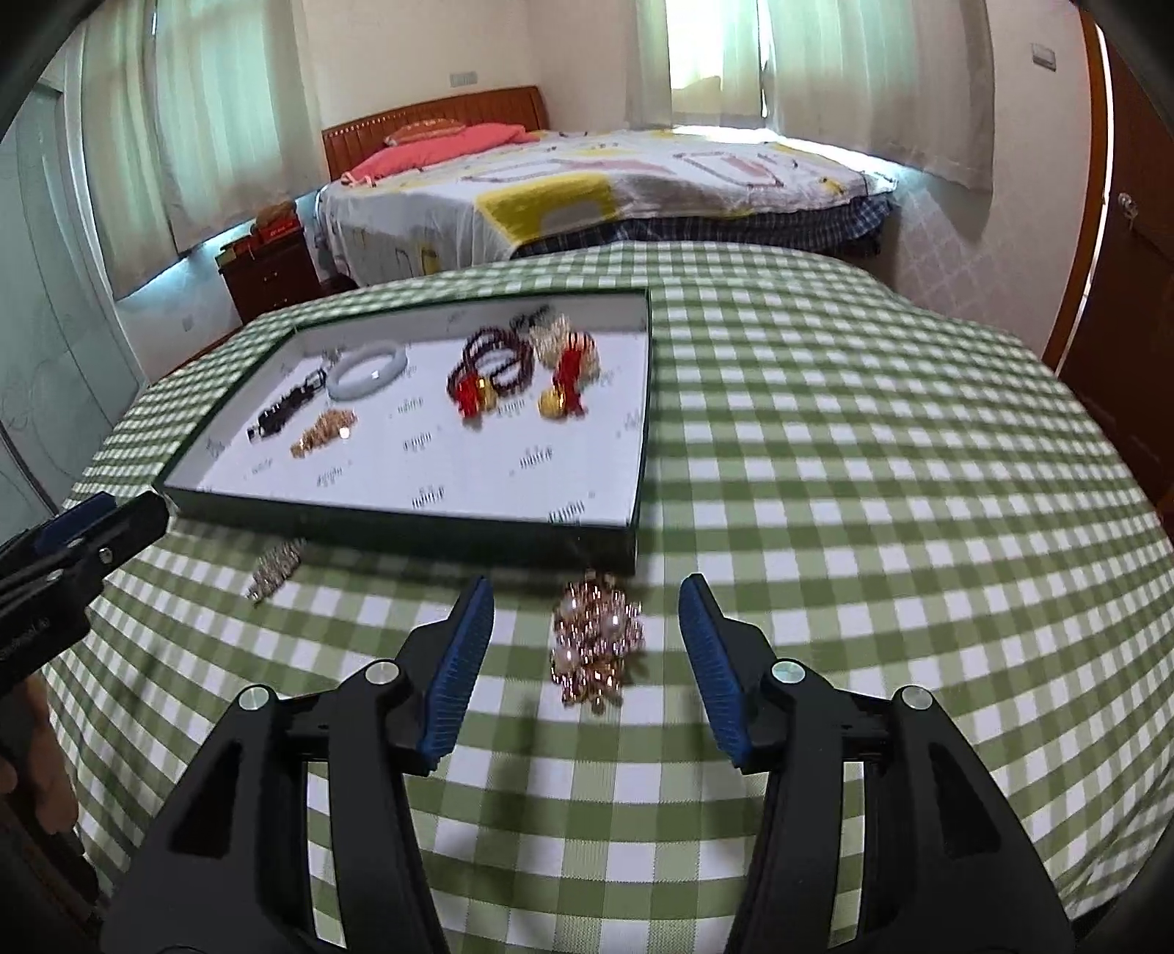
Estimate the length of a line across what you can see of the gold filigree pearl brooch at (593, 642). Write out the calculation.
Actual size ≈ 3.2 cm
Edges: (555, 640), (642, 646)
Size in the image = sqrt((642 - 555)^2 + (646 - 640)^2) = 87 px
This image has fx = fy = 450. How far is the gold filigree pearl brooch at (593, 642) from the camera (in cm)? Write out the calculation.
Depth = focal length * actual size / size in the image = 450 * 3.2 / 87 = 16.6 cm
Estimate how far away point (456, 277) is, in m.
0.489
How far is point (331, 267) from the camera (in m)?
1.957
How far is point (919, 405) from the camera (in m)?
0.244
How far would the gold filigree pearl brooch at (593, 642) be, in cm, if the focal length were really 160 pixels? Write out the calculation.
Depth = focal length * actual size / size in the image = 160 * 3.2 / 87 = 5.9 cm
